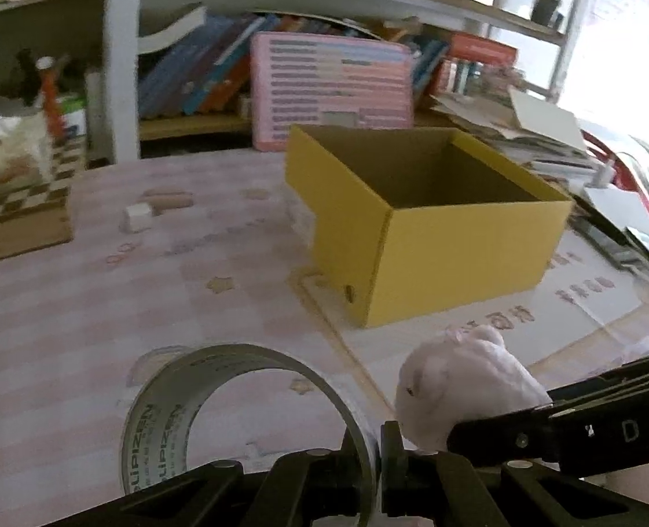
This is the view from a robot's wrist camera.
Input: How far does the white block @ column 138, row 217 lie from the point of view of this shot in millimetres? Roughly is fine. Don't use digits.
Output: four hundred sixty-six millimetres
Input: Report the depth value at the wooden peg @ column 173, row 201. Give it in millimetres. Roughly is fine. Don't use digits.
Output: five hundred twenty-six millimetres
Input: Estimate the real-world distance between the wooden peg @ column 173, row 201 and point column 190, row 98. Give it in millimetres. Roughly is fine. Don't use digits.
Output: two hundred ninety-six millimetres
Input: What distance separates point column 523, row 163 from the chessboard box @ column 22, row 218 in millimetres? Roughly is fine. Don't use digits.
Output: eight hundred nine millimetres
